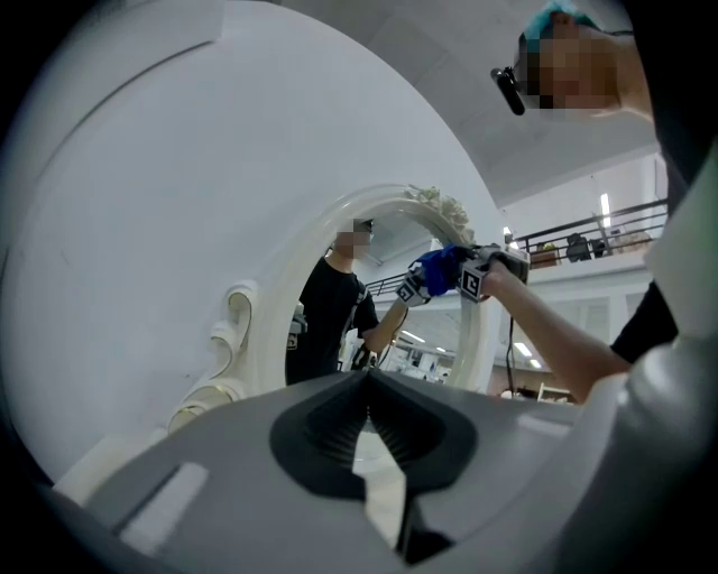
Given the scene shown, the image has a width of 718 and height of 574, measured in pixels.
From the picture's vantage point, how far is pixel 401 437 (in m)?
0.075

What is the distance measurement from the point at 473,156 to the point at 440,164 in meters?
3.979

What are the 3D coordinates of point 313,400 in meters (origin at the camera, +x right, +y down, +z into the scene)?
(-0.022, 0.051, 0.067)

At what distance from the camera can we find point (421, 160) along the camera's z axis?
41.8 centimetres

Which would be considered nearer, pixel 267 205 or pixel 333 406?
pixel 333 406

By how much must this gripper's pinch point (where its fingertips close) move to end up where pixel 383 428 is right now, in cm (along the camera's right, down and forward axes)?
(0.6, 4.0, -1.8)

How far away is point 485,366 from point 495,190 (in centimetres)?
427.3

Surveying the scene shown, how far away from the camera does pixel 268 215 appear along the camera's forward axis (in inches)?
8.66

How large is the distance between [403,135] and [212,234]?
570 mm

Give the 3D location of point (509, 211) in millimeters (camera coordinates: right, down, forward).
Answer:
(4053, -2116, 3527)

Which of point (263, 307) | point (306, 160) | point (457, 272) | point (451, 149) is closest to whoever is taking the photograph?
point (263, 307)

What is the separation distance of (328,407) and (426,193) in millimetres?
419

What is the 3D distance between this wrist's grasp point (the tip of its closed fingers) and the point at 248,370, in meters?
0.171

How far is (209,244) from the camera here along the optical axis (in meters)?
0.184

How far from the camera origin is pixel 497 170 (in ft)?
8.772

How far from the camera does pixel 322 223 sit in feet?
0.781

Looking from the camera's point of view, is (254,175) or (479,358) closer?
(254,175)

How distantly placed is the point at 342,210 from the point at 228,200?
178 millimetres

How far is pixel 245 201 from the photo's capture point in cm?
20.7

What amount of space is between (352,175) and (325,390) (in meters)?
0.346

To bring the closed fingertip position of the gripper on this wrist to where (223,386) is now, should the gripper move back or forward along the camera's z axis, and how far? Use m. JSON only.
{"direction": "forward", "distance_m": 0.050}

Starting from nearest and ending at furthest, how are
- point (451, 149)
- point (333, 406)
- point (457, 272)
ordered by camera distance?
1. point (333, 406)
2. point (457, 272)
3. point (451, 149)

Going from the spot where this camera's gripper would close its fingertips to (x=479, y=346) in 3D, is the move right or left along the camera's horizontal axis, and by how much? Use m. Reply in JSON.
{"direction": "right", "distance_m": 0.311}

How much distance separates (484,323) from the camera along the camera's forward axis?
0.409 meters

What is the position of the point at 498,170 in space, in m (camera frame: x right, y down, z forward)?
(2.992, -2.578, 2.654)

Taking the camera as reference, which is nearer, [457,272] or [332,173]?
[332,173]

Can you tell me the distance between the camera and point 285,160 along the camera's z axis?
239 mm
